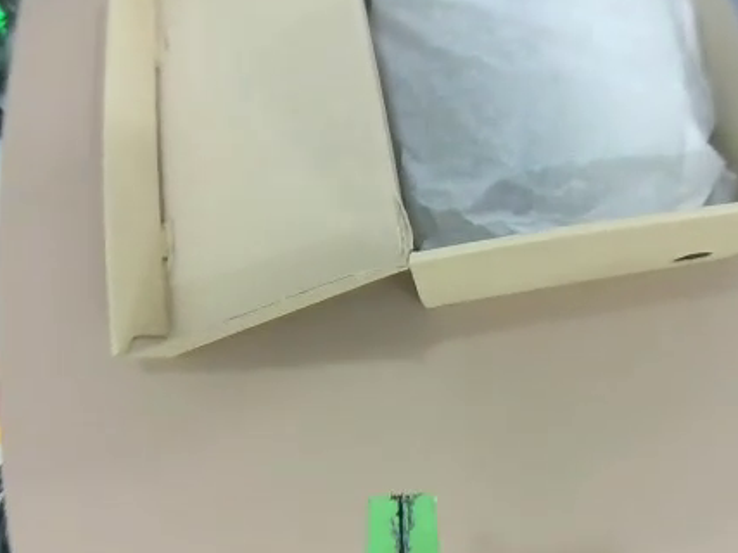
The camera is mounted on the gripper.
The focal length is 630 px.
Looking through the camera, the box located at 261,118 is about 360 millimeters away.
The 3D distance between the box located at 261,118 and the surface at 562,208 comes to 180 millimeters.
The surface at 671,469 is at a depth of 352 millimeters.
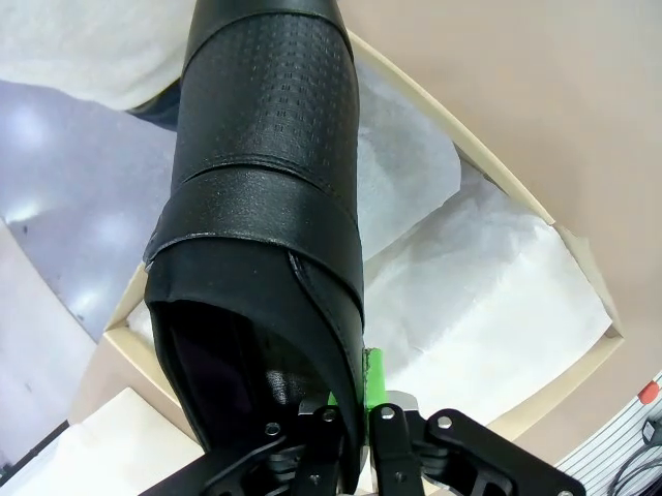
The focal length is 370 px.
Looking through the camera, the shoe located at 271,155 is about 102 millimeters away.
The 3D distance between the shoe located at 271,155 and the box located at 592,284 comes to 300 millimeters.
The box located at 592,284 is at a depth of 268 millimeters.
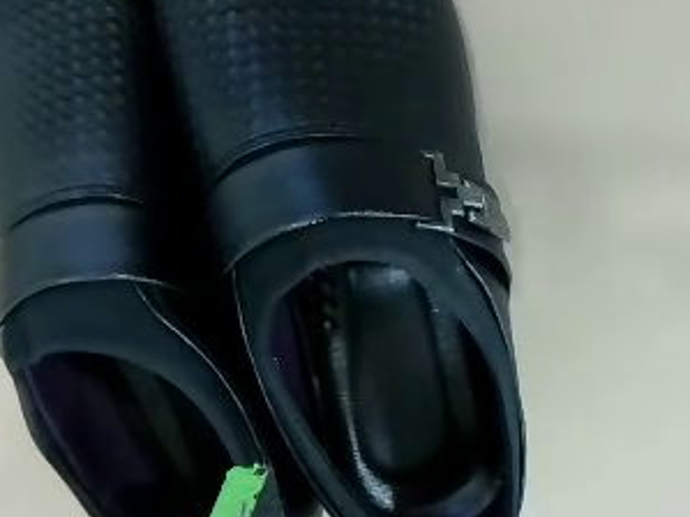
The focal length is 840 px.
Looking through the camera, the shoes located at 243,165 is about 206 millimeters away.
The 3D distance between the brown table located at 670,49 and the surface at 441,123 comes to 101 millimeters.
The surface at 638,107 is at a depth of 278 millimeters.
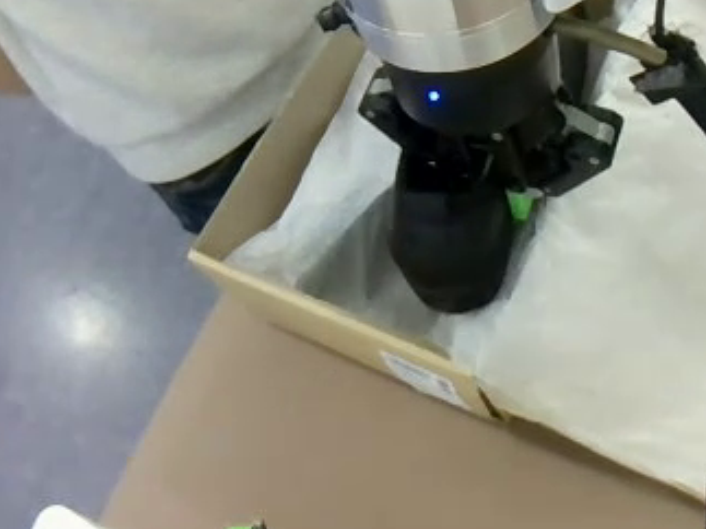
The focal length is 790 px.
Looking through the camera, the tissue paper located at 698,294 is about 457 millimeters away.
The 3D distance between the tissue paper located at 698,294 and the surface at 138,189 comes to 1809 millimeters.
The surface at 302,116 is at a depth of 572 millimeters.
